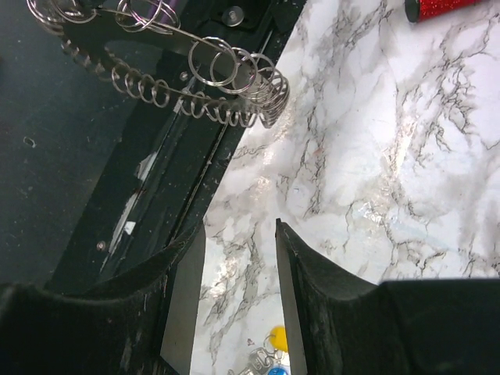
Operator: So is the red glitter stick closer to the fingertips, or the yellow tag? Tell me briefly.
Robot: The yellow tag is closer.
